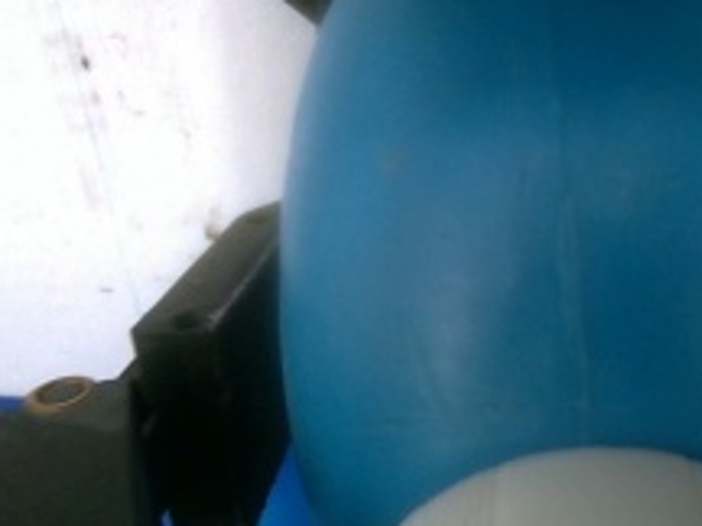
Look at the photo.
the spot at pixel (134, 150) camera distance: 28 cm
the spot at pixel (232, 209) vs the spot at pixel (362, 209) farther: The spot at pixel (232, 209)
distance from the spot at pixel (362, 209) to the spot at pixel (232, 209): 22 cm
